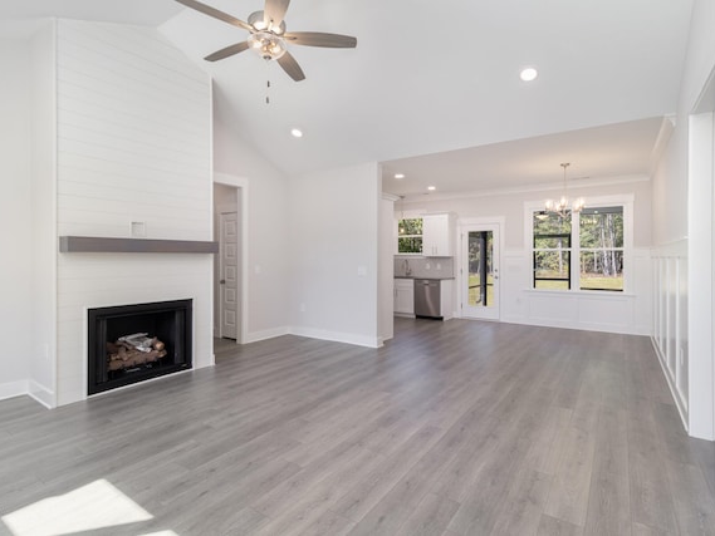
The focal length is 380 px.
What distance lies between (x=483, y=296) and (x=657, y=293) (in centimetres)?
333

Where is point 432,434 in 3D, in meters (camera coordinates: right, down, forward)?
(0.56, 1.25, 2.85)

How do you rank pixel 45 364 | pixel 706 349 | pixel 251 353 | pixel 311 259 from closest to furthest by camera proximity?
pixel 706 349, pixel 45 364, pixel 251 353, pixel 311 259

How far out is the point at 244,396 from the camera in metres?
3.64

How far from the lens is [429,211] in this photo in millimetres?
8778

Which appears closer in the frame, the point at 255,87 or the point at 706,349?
the point at 706,349

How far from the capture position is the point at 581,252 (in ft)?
23.4

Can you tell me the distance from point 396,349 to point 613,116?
3.81 m

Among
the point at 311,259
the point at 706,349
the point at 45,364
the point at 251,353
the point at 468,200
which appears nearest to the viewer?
the point at 706,349

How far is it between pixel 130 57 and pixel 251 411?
375 centimetres

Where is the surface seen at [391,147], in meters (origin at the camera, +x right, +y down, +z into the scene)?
(0.47, -1.67, 5.29)

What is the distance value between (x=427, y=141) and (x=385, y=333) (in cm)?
300

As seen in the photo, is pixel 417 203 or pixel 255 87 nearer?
pixel 255 87

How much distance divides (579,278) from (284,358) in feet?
18.4

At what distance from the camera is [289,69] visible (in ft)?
10.7

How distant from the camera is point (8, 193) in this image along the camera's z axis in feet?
11.7

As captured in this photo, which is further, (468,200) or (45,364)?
(468,200)

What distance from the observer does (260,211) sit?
20.3ft

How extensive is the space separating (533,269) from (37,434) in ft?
25.0

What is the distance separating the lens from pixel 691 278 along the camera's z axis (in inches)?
111

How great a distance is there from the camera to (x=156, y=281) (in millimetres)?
4156

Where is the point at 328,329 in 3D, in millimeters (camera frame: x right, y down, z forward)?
(-468, 997, 6192)

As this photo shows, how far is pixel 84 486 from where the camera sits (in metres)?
2.20
